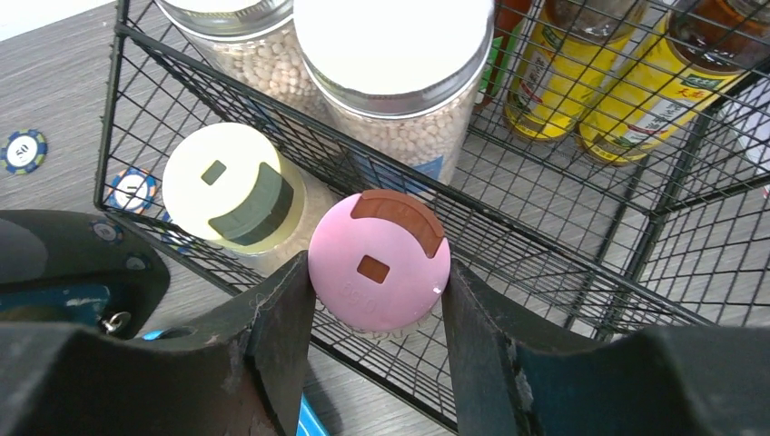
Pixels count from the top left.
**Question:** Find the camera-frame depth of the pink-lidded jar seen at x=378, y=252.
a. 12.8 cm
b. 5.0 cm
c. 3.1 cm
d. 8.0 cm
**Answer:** a

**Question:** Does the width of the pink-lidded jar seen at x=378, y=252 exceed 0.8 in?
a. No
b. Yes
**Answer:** b

